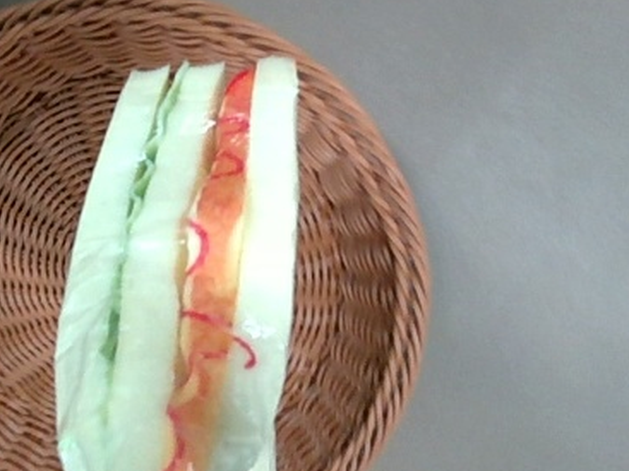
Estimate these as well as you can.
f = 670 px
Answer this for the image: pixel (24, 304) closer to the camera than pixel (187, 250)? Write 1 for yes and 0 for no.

0

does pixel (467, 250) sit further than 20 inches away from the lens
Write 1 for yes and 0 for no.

0

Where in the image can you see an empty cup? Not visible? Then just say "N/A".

N/A

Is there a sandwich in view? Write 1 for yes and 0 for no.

1

